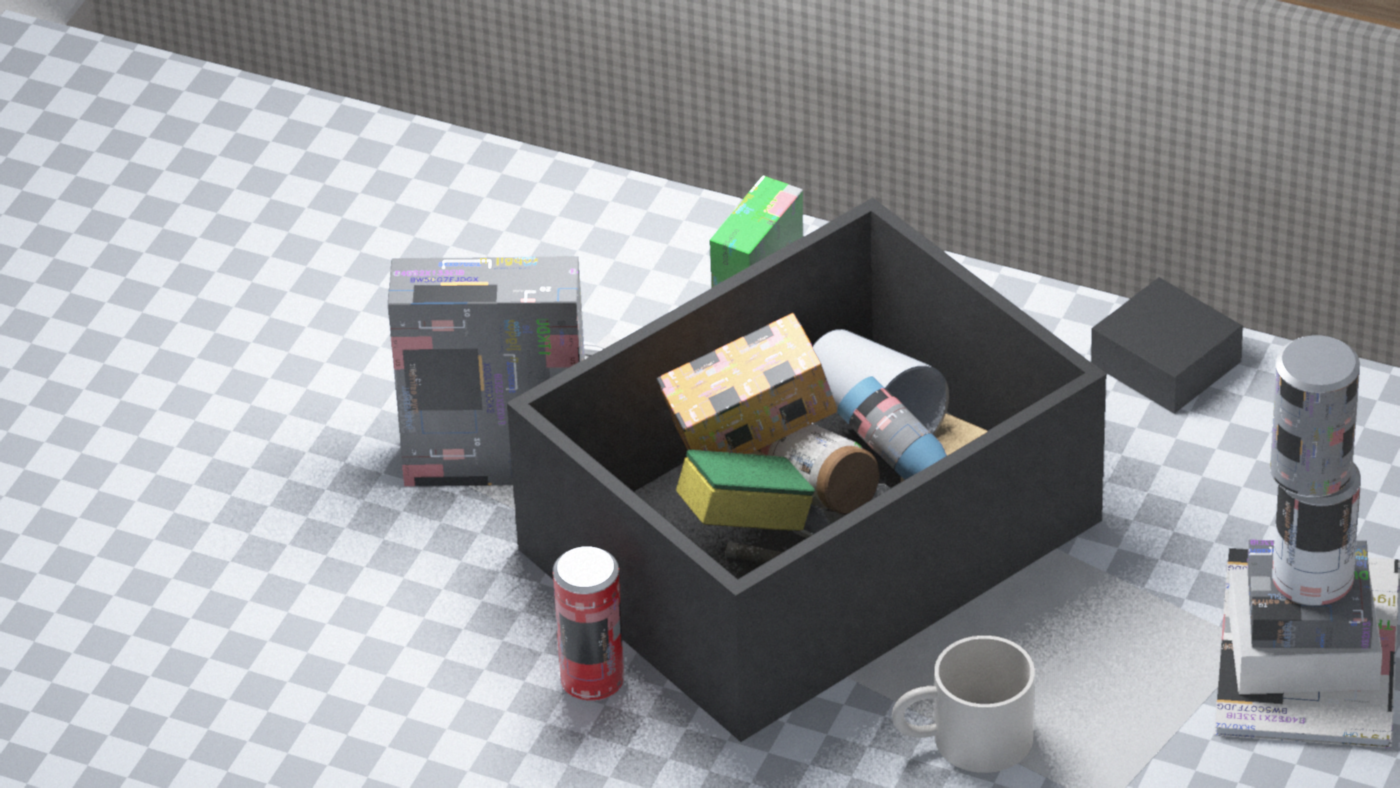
> Say whether the point at 1277,336 sits closer to the lens than the mug at 978,704 does. True or false?
false
> For this image, determine the depth of the can at 1316,544. Reply in plain English.
I'd estimate 13.9 ft.
> distance from camera to the box at 475,356? Reply in plain English.
14.6 ft.
> How far is the point at 923,604 from me, looking through this camera? Reply in plain English.
It's about 14.4 ft away.
> What is the depth value of the point at 1109,377? Reply in plain English.
It's about 15.2 ft away.
> The point at 1144,377 — depth? Reply in plain English.
It's about 15.1 ft away.
